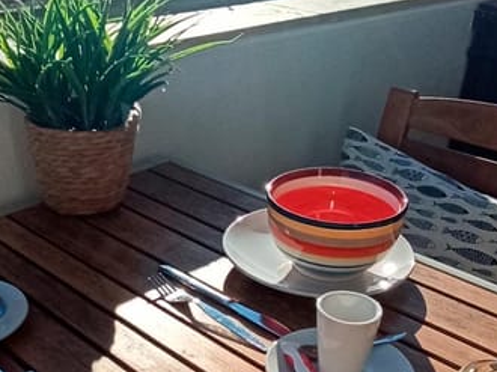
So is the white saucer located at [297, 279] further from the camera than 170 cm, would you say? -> no
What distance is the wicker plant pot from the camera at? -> 112.1 cm
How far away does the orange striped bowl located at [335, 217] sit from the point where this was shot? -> 102.9 cm
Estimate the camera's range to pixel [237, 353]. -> 86.4 cm
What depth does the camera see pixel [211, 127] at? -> 157.6 cm
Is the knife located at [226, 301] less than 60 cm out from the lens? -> no
